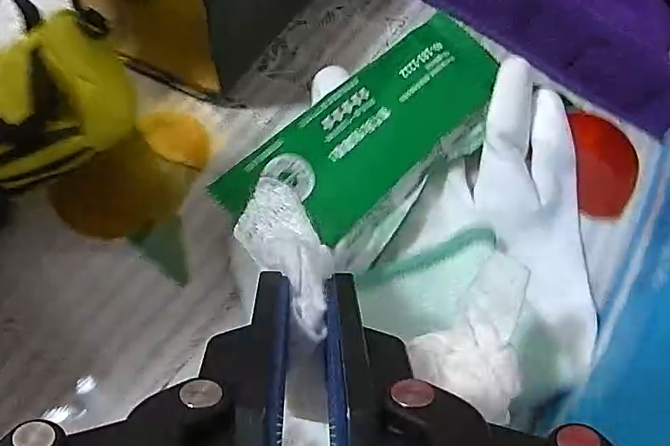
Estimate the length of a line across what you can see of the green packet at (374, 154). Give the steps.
Real size ≈ 4.4 cm
Opposite edges: (328, 95), (406, 196)
Size in the image = sqrt((406 - 328)^2 + (196 - 95)^2) = 128 px
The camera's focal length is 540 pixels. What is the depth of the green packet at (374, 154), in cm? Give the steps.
Distance from the camera = focal length * real size / size in the image = 540 * 4.4 / 128 = 18.6 cm
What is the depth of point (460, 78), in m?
0.198
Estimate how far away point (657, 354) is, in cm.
9.7
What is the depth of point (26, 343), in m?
0.150
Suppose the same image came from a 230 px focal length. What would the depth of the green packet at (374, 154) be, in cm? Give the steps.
Distance from the camera = focal length * real size / size in the image = 230 * 4.4 / 128 = 7.9 cm
